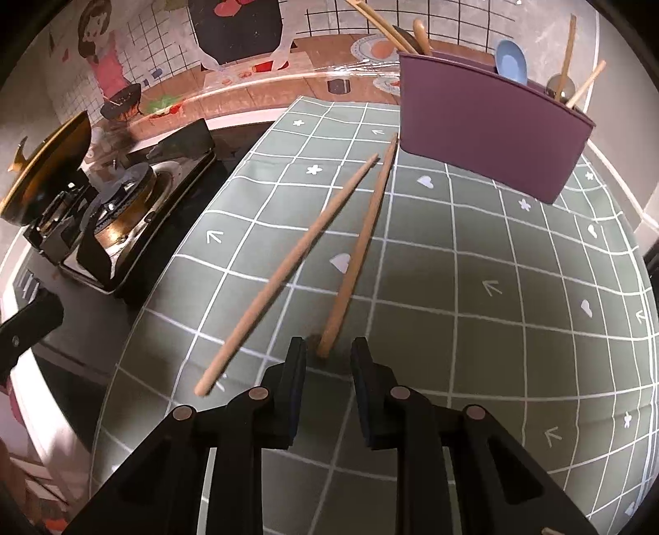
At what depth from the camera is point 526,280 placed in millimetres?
137

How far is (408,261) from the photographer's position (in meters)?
0.16

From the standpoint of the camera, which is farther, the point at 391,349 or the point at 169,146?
the point at 169,146

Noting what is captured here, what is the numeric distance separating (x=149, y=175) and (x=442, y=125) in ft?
1.00

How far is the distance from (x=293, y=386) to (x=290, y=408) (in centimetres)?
1.1

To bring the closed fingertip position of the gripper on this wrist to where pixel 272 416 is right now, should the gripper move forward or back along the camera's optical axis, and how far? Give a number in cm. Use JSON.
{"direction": "back", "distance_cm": 5.9}

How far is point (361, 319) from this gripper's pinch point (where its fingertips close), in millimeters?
24

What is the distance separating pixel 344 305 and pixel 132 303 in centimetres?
16.4

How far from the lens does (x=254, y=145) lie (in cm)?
24.7

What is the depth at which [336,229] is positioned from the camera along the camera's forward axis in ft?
0.58

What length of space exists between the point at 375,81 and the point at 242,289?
0.33 meters

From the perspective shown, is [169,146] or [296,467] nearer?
[296,467]

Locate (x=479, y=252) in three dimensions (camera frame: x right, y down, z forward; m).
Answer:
(0.105, -0.019, 0.153)

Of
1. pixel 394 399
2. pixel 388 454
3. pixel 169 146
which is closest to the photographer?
pixel 394 399

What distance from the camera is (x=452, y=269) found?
5.86 inches

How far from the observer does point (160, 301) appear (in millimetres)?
149

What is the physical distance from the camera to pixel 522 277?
0.455 feet

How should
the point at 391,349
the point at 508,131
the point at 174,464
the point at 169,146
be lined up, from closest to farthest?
the point at 174,464 → the point at 391,349 → the point at 508,131 → the point at 169,146

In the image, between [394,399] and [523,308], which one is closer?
[394,399]

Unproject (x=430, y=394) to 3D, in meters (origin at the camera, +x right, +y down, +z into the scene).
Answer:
(0.051, 0.058, 0.111)

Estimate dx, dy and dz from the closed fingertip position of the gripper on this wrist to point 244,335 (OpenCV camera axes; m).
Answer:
(-0.050, -0.004, 0.010)

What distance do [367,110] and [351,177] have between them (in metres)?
0.17

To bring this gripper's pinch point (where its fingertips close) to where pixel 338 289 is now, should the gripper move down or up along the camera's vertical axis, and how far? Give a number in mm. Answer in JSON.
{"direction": "up", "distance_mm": 30}

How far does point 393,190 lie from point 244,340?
15.7 centimetres

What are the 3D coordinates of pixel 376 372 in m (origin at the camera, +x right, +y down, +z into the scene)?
(0.018, 0.035, 0.091)

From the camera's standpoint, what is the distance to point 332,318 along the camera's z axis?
0.14 meters

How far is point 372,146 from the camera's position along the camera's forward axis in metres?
0.24
